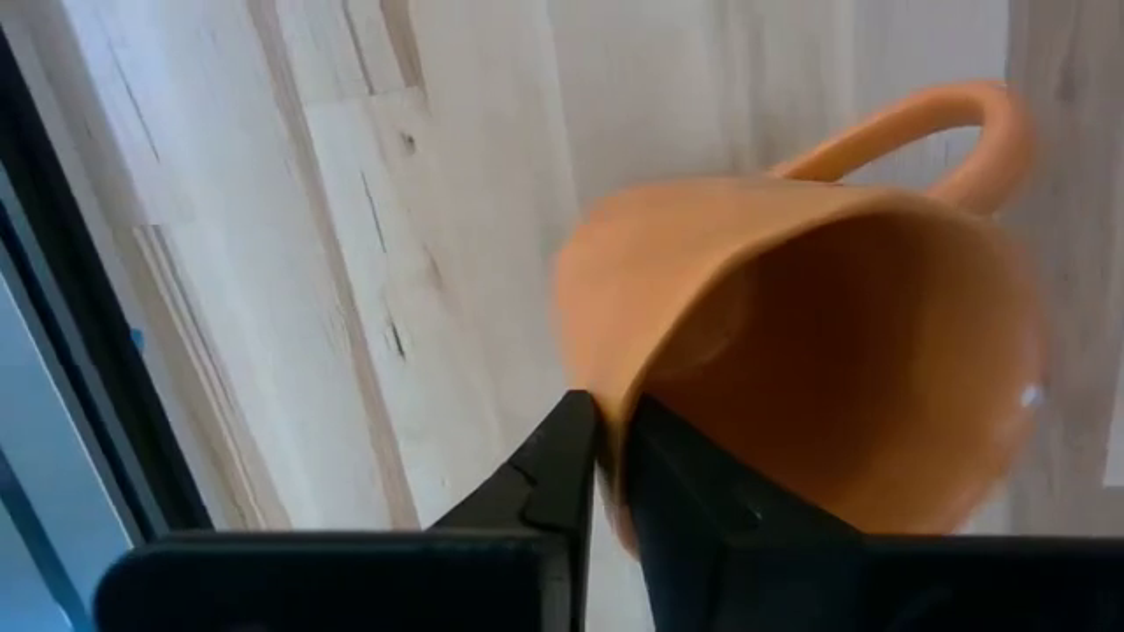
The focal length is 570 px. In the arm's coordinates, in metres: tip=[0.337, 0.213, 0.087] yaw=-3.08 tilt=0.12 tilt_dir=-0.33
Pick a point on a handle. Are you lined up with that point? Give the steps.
Handle: at (966, 104)
Where the gripper would land: (626, 288)
Error right in the picture: about 0.088 m
Error up in the picture: about 0.061 m
Picture right, in the arm's axes = (cos(yaw), sin(yaw)) = (cos(-3.08), sin(-3.08)) = (-0.998, -0.062)
Picture up, in the arm's axes = (-sin(yaw), cos(yaw)) = (0.062, -0.998)
Move = error right * picture right + error up * picture up = 0.088 * (-0.998, -0.062) + 0.061 * (0.062, -0.998) = (-0.084, -0.066) m
Goal = tip + move = (0.337, 0.213) + (-0.084, -0.066) = (0.253, 0.147) m
Distance to move = sqrt((-0.084)^2 + (-0.066)^2) = 0.107 m
Lined up (within 0.02 m)? 0.107 >= 0.02, so no
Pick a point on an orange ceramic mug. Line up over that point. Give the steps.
Orange ceramic mug: at (814, 308)
Where the gripper would land: (626, 288)
Error right in the picture: about 0.049 m
Error up in the picture: about 0.010 m, ignoring height (the point only appears below the landing spot because of the viewpoint)
Picture right, in the arm's axes = (cos(yaw), sin(yaw)) = (cos(-3.08), sin(-3.08)) = (-0.998, -0.062)
Picture up, in the arm's axes = (-sin(yaw), cos(yaw)) = (0.062, -0.998)
Move = error right * picture right + error up * picture up = 0.049 * (-0.998, -0.062) + 0.010 * (0.062, -0.998) = (-0.048, -0.013) m
Goal = tip + move = (0.337, 0.213) + (-0.048, -0.013) = (0.289, 0.200) m
Distance to move = sqrt((-0.048)^2 + (-0.013)^2) = 0.050 m
Lined up already (within 0.02 m)? 0.050 >= 0.02, so no
